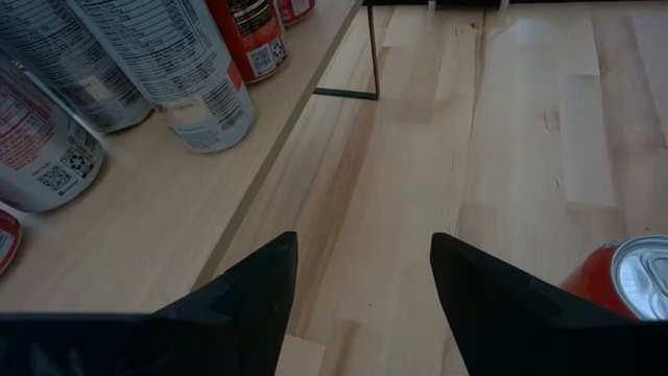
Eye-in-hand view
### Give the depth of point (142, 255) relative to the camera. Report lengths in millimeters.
189

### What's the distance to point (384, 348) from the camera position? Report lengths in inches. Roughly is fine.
11

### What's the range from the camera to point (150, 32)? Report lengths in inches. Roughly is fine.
6

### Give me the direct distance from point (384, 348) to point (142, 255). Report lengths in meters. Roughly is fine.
0.20

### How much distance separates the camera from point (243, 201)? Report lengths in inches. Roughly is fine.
8

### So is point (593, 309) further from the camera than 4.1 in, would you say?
no

